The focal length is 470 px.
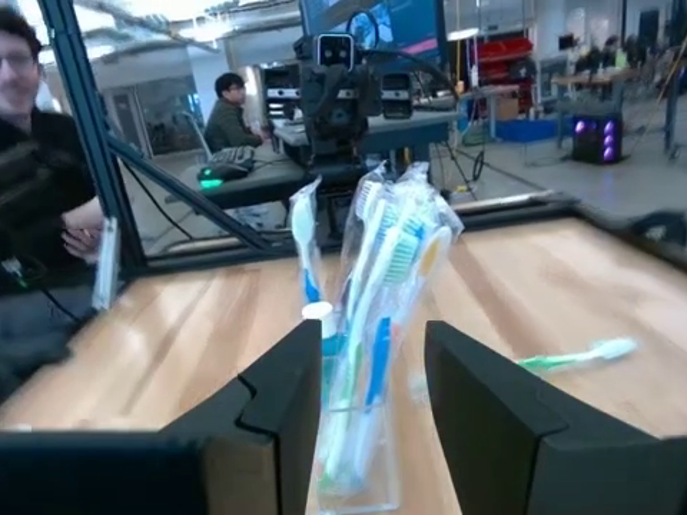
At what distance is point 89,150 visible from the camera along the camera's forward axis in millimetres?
676

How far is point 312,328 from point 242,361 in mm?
390

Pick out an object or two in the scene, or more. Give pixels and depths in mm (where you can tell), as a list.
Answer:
- person (3, 75)
- station (364, 272): 247 mm

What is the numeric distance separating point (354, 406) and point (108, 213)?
606 mm

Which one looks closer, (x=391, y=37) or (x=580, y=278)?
(x=580, y=278)

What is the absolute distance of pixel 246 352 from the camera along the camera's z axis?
48.3 cm

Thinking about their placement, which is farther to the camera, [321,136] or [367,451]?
[321,136]

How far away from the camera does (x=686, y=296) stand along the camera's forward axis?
47.0 cm

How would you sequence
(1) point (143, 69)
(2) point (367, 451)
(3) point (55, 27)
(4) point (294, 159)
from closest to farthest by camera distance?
(2) point (367, 451)
(3) point (55, 27)
(4) point (294, 159)
(1) point (143, 69)

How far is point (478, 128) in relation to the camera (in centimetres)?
551.7

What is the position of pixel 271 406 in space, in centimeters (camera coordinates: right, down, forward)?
(-1.0, 2.1, 6.6)

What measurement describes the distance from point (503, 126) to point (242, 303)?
214.77 inches

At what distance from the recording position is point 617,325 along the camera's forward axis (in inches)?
17.31

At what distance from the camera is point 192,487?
35 mm

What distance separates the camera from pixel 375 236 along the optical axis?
0.26 m

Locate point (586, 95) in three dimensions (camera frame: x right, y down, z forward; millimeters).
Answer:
(2571, -1724, 4983)

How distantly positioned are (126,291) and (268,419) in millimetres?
717

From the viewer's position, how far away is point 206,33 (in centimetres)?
432.2
